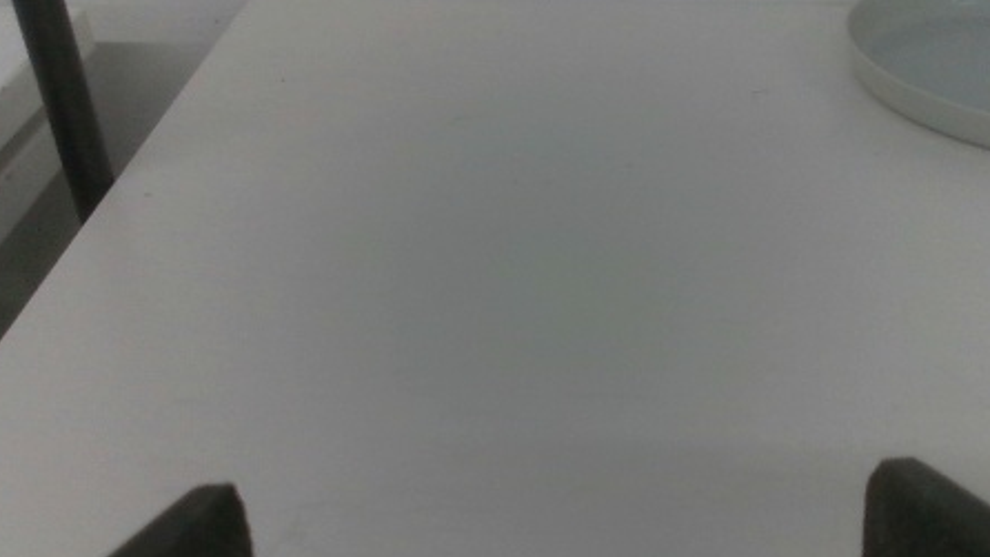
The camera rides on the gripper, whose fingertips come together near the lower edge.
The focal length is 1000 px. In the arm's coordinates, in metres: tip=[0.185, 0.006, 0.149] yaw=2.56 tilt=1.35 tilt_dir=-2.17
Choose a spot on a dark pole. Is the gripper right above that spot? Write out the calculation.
Dark pole: pixel (43, 41)
Going straight down, the gripper lands: below the image
Offset right in the image ≈ -0.189 m
Offset up in the image ≈ 0.299 m
Image right, in the arm's axes = (cos(yaw), sin(yaw)) = (cos(2.56), sin(2.56)) = (-0.836, 0.549)
Image up, in the arm's axes = (-sin(yaw), cos(yaw)) = (-0.549, -0.836)
Move = offset right * image right + offset up * image up = -0.189 * (-0.836, 0.549) + 0.299 * (-0.549, -0.836) = (-0.006, -0.354) m
Target = tip + move = (0.185, 0.006) + (-0.006, -0.354) = (0.179, -0.348) m
Distance to move = sqrt((-0.006)^2 + (-0.354)^2) = 0.354 m
Lined up (within 0.02 m)? 0.354 >= 0.02, so no
